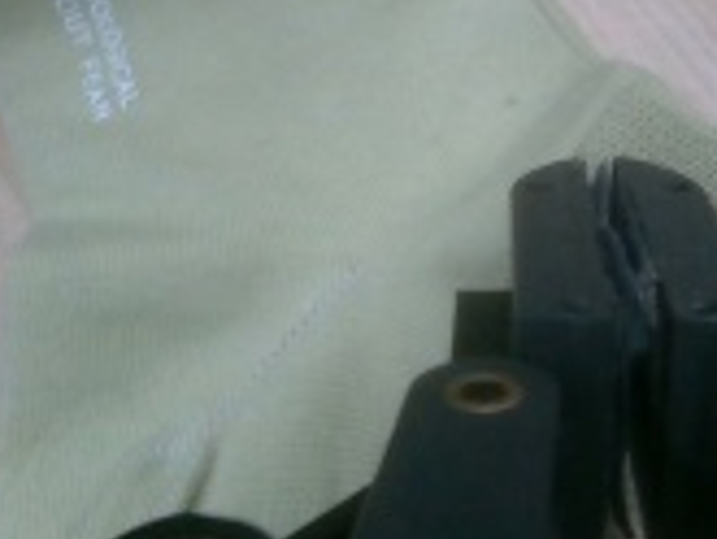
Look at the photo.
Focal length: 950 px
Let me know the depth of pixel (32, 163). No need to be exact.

Pixel (32, 163) sits about 13 cm away.

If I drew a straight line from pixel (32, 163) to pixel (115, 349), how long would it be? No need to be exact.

They're about 4 cm apart.

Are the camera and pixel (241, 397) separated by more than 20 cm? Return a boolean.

False

